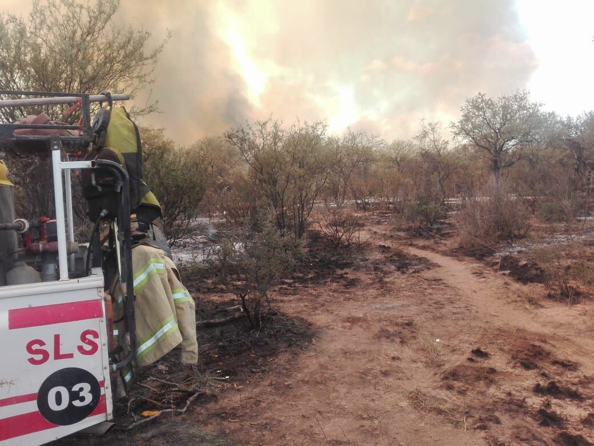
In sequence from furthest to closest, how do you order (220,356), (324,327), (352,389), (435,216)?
(435,216) → (324,327) → (220,356) → (352,389)

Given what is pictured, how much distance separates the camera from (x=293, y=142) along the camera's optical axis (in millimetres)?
11680

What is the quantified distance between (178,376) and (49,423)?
1.98m

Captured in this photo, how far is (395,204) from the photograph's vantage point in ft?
51.8

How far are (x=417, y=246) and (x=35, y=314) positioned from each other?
416 inches

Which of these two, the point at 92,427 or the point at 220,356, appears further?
the point at 220,356

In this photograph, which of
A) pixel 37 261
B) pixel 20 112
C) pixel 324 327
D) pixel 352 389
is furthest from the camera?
pixel 20 112

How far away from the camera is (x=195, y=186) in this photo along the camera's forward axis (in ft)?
30.7

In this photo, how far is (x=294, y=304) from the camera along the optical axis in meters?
6.64

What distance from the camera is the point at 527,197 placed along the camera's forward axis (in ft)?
45.5

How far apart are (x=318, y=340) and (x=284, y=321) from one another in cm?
74

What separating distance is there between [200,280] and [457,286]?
4657 millimetres

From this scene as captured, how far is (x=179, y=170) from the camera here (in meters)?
9.06

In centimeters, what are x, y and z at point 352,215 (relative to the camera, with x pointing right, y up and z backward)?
(150, 19, -1159)

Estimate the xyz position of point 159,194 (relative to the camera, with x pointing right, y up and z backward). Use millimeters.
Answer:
(-2837, 584, -8766)

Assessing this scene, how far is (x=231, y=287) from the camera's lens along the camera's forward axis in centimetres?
551

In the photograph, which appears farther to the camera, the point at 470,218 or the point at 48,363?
the point at 470,218

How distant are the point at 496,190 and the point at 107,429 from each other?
11.0 meters

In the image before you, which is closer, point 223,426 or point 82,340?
point 82,340

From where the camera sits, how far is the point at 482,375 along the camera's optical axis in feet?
13.5

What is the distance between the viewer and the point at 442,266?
916 cm

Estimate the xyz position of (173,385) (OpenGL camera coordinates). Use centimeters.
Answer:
(-115, -151, -395)

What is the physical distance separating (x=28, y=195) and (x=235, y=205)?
6.12 meters
